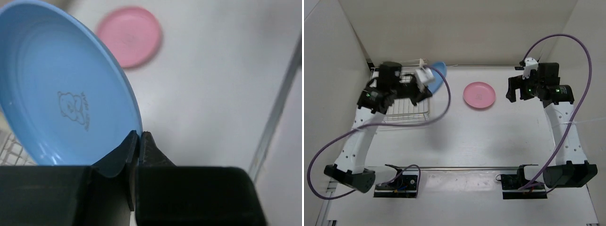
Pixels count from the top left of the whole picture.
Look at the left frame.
quick q: the blue plate at [61, 94] farther from cam than the spot at pixel [281, 39]? (yes/no)
Answer:
no
Tell me how far into the scene the spot at pixel [167, 98] sits, measured from the camera. I need it in centimetres.
Answer:
51.3 cm
What's the distance to the spot at pixel [47, 55] from the camera position, in centimetres?
Answer:
15.8 cm
How far back from the lens is the spot at pixel [178, 155], in centimetres?
Answer:
47.5 cm
Give an estimate of the distance between the spot at pixel [195, 142] and the spot at pixel [212, 70]. I need it in centimetres.
Answer:
20.3 cm
How far off is the spot at pixel [212, 70] from whoever took this picture, in centimetres?
Answer:
51.0 cm
How far into the scene is the spot at pixel [95, 119], counting from the camera, in centimetres?
Answer:
17.0 cm
